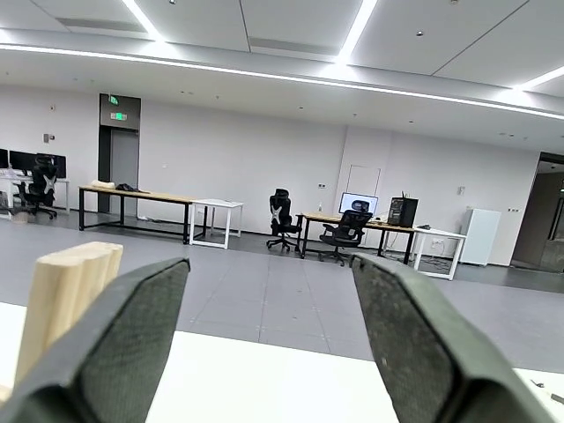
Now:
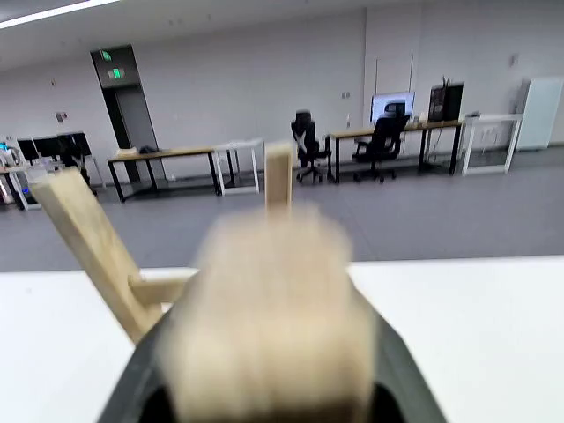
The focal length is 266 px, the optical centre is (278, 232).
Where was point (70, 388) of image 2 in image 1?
out of view
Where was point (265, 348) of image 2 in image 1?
out of view
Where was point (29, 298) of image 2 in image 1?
out of view
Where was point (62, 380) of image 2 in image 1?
out of view
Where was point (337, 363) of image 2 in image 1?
out of view
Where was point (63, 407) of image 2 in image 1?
out of view
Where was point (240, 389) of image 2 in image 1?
out of view
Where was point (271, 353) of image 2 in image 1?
out of view
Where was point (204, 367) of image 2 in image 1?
out of view
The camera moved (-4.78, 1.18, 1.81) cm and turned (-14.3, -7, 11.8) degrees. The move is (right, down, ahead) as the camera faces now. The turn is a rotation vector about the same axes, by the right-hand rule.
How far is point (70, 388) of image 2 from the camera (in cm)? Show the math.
Same point in image 1: out of view, so can't triangulate
Depth by eye ≈ 31.7 cm
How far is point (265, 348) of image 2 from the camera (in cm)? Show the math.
Same point in image 1: out of view, so can't triangulate
Depth by eye ≈ 5.7 cm
